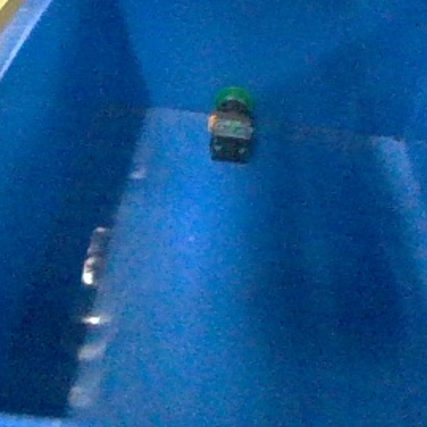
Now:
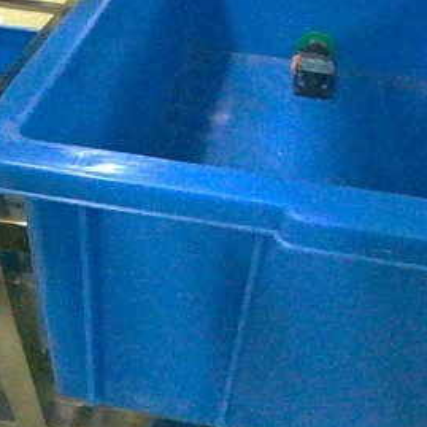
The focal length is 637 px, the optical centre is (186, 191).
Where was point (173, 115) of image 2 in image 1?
[79, 191]
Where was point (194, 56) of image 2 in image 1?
[105, 115]
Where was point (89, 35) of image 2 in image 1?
out of view
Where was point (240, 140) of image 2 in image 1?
[150, 219]
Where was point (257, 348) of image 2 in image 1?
out of view
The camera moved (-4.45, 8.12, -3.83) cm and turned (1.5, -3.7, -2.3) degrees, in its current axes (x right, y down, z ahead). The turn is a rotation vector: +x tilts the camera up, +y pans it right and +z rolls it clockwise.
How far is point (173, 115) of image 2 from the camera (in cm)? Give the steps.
Match in image 1: (79, 191)
Lens distortion: small
With the camera's turn undone = (79, 191) rotated by (-1.5, 3.7, 2.3) degrees = (121, 204)
Parallax in y = 204 - 115 = 89 px
Pixels from centre = 204 - 191 = 13 px
Depth = (focal length * move down - pixels from centre * move ahead) / parallax = (637 * 8.12 - 13 * (-3.83)) / 89 = (5172.44 - (-49.79)) / 89 = 5222.23 / 89 = 58.7 cm
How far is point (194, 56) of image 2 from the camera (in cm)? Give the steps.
Match in image 1: (105, 115)
Lens distortion: small
With the camera's turn undone = (105, 115) rotated by (-1.5, 3.7, 2.3) degrees = (149, 130)
Parallax in y = 130 - 56 = 74 px
Pixels from centre = 130 - 191 = -61 px
Depth = (focal length * move down - pixels from centre * move ahead) / parallax = (637 * 8.12 - (-61) * (-3.83)) / 74 = (5172.44 - 233.63) / 74 = 4938.81 / 74 = 66.7 cm
